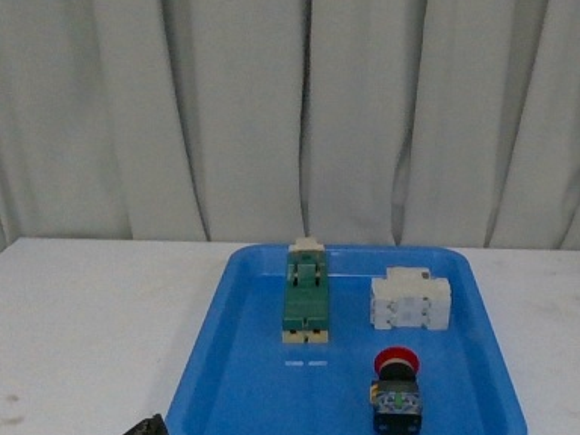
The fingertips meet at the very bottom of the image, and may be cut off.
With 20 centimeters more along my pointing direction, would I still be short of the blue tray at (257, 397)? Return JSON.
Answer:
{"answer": true}
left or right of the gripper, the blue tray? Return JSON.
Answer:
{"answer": "left"}
